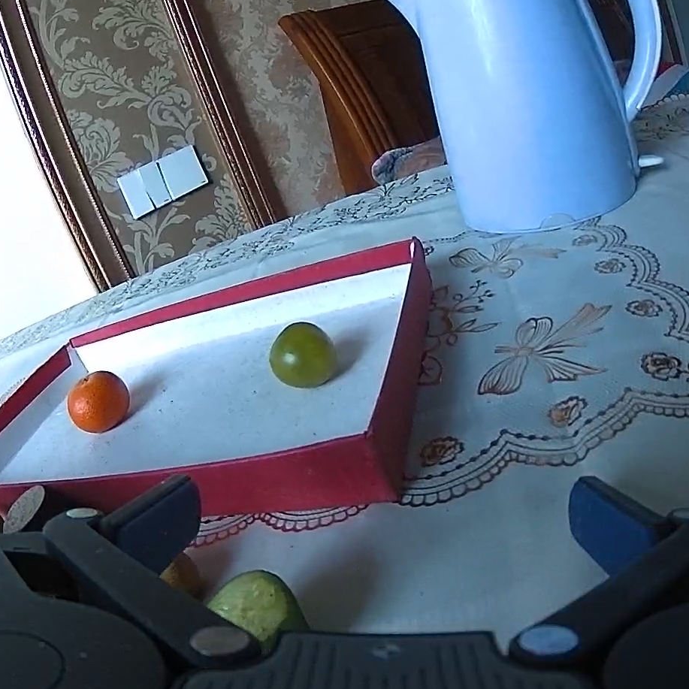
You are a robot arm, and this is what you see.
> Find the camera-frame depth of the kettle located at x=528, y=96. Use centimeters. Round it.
36 cm.
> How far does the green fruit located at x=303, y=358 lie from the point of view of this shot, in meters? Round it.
The depth is 0.28 m.
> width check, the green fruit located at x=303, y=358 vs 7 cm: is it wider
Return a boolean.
False
